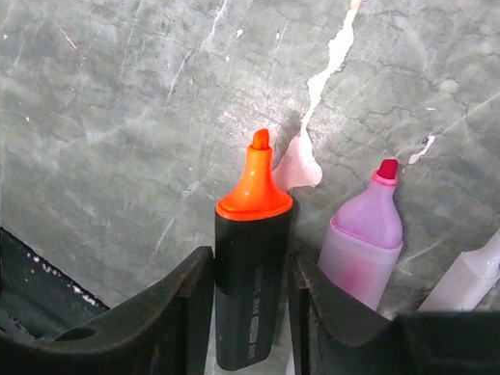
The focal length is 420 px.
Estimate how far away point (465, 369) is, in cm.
3.2
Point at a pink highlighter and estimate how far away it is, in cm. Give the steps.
Pixel: (361, 248)
Opposite edges: (335, 214), (403, 242)
Size in pixels = √((403 - 335)² + (242 - 214)²) = 74 px
Actual size ≈ 2.2 cm
Distance from the camera = focal length · actual size / size in pixels = 420 · 2.2 / 74 = 12.5 cm
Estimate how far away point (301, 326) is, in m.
0.11
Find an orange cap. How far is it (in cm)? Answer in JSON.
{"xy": [256, 200], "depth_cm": 13.1}
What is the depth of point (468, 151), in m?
0.12
